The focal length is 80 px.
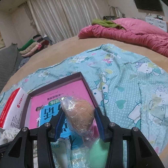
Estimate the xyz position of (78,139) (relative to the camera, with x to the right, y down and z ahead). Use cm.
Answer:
(-1.1, 11.2, 13.4)

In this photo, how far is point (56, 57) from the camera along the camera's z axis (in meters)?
0.611

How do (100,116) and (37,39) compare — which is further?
(37,39)

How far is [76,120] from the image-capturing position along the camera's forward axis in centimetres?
9.4

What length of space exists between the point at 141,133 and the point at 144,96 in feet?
0.453

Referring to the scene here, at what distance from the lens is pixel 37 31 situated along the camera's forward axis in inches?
73.89

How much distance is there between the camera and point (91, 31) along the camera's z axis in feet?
2.478

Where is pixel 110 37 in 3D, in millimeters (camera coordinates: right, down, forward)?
(245, -424, 619)

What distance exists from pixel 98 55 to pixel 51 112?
34.5 cm

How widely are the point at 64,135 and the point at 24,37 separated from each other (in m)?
3.023

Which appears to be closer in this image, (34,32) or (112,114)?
(112,114)

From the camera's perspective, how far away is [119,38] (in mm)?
516

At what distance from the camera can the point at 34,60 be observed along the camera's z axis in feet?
3.012

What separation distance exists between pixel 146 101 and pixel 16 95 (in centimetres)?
38.5

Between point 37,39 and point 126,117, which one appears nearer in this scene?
point 126,117

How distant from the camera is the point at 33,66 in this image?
667 millimetres

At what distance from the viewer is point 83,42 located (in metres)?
0.755
